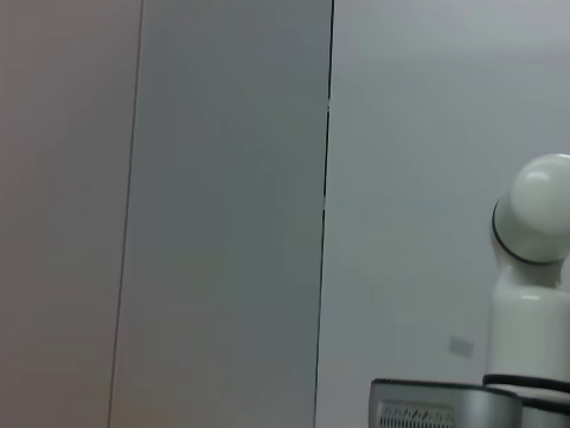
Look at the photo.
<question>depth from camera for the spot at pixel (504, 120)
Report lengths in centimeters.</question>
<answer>92.7cm.</answer>
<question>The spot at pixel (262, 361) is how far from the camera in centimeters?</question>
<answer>85.5cm.</answer>
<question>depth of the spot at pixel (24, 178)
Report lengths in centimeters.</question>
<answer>56.0cm.</answer>
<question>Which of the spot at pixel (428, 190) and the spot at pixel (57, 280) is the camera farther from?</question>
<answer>The spot at pixel (428, 190).</answer>
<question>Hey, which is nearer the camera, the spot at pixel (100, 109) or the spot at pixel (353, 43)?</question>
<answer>The spot at pixel (100, 109).</answer>
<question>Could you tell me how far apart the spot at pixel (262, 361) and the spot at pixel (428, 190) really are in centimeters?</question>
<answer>31.6cm.</answer>
